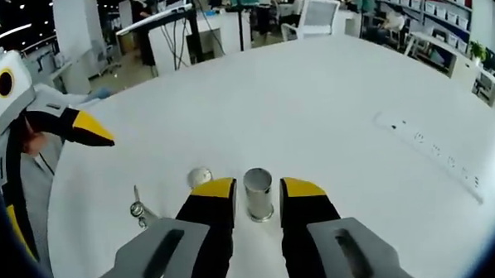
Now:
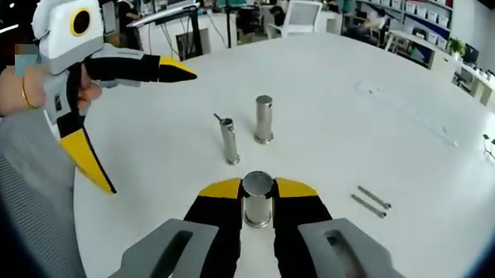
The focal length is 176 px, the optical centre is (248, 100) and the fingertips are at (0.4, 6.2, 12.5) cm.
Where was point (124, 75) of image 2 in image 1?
[53, 130]
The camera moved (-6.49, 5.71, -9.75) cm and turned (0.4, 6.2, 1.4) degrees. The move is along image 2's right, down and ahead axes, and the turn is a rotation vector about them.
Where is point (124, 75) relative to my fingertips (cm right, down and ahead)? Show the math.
In image 1: (53, 130)
Lens distortion: too large to triangulate
Depth ≈ 16.3 cm
Right of the camera ≈ -14.2 cm
Down from the camera ≈ -2.9 cm
Offset = (right, down, depth) - fingertips = (-14.2, -2.9, 16.3) - (0.4, 6.2, 12.5) = (-14.6, -9.1, 3.8) cm
Between the fingers? no
